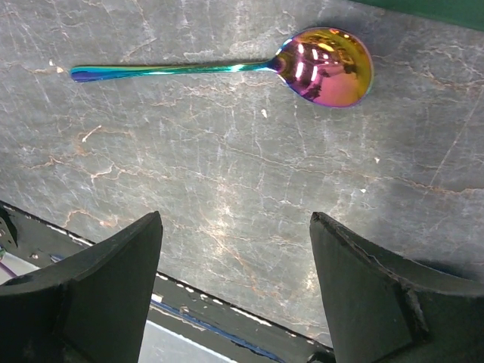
Prompt: How far forward, along the gripper's axis, is the rainbow-tinted spoon from the tips of the jaws?
(1) 2.9 centimetres
(2) 5.5 centimetres
Response: (2)

Prompt: what sideways move puts the gripper in line with the rainbow-tinted spoon?
(1) left by 3.9 centimetres
(2) right by 3.9 centimetres
Response: (2)

